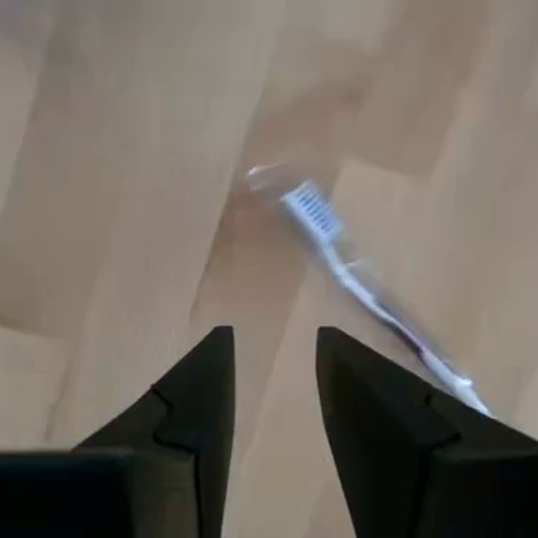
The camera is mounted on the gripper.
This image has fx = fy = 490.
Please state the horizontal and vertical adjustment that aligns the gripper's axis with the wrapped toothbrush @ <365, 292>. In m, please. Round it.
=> It's 0.05 m to the right and 0.04 m down in the gripper's frame.
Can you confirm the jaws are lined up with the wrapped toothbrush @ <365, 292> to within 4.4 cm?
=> No
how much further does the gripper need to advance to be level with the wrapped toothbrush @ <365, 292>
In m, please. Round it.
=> It's 0.12 m.
